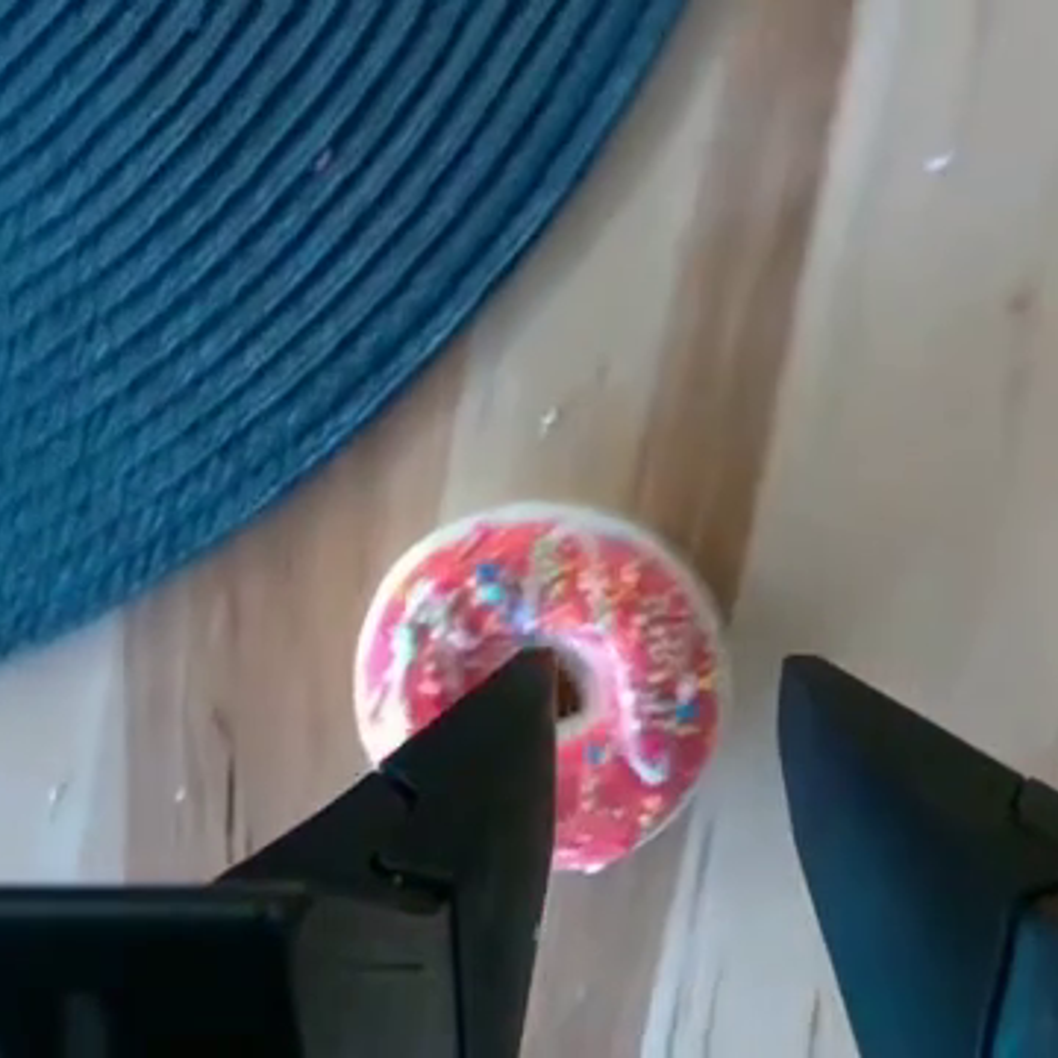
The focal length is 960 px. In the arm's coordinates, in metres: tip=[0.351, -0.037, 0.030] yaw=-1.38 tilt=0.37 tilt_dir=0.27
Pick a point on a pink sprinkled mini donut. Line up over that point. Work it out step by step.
Pink sprinkled mini donut: at (648, 662)
Spot straight below the gripper: (684, 691)
Error right in the picture ≈ -0.005 m
Error up in the picture ≈ 0.003 m
Picture right, in the arm's axes = (cos(yaw), sin(yaw)) = (cos(-1.38), sin(-1.38)) = (0.190, -0.982)
Picture up, in the arm's axes = (-sin(yaw), cos(yaw)) = (0.982, 0.190)
Move = error right * picture right + error up * picture up = -0.005 * (0.190, -0.982) + 0.003 * (0.982, 0.190) = (0.002, 0.005) m
Goal = tip + move = (0.351, -0.037) + (0.002, 0.005) = (0.353, -0.032) m
Distance to move = sqrt(0.002^2 + 0.005^2) = 0.005 m
Lined up to begin with (within 0.02 m)? 0.005 < 0.02, so yes
